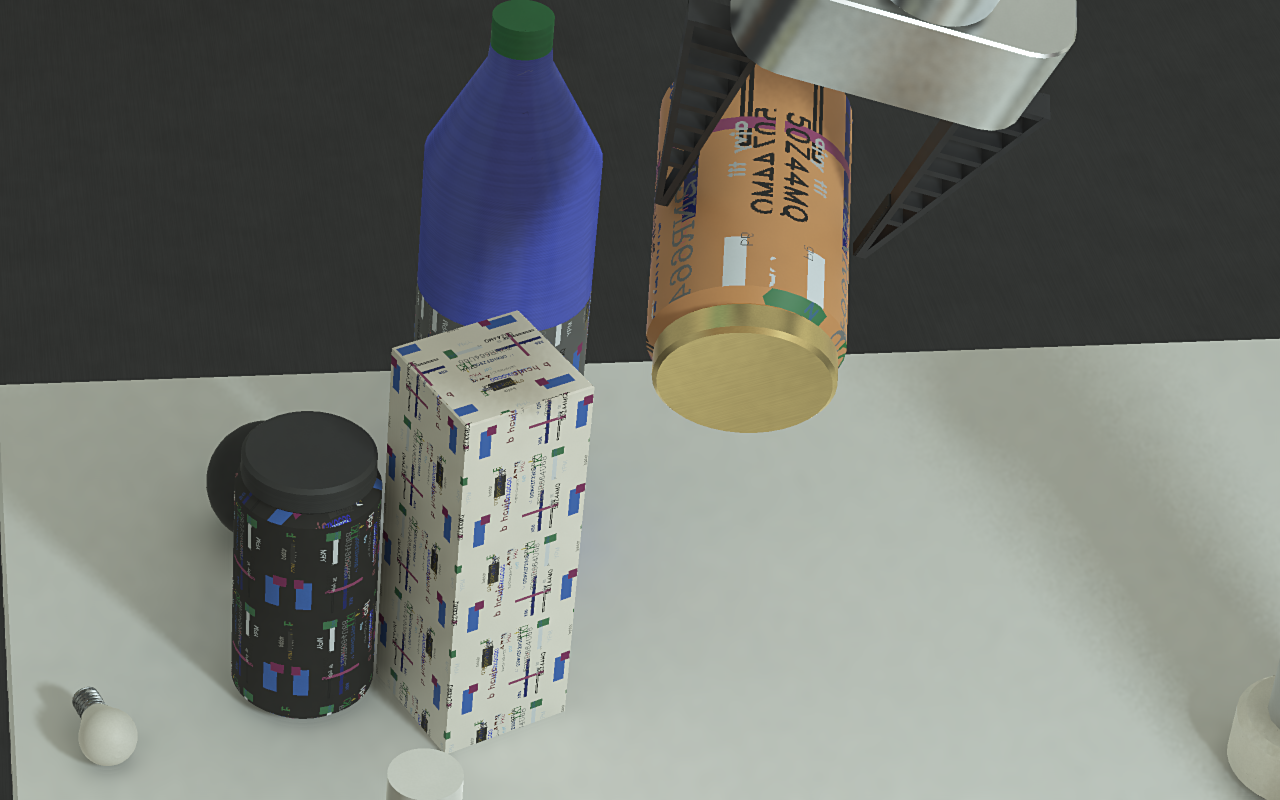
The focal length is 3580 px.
Q: For the log: distance between the bulb at x=103, y=729 and the box at x=481, y=528? I need it in m. Roughly is fine. Digits only.
A: 0.2
Q: For the log: distance between point x=331, y=315 and point x=828, y=11? I need it in m. Roughly is fine. Digits only.
A: 2.0
Q: For the log: distance between the jar at x=755, y=261 and point x=1055, y=620? I need it in m. Roughly is fine. Digits only.
A: 0.5
